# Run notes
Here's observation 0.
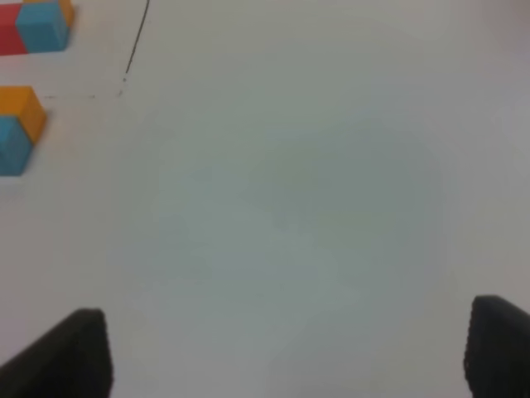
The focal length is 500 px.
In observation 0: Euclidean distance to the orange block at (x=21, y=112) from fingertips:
0.361 metres
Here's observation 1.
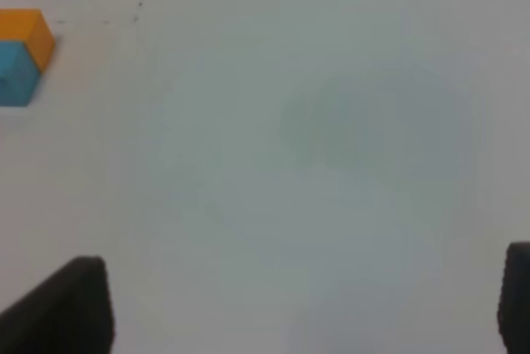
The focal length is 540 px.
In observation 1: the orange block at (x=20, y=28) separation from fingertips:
0.369 metres
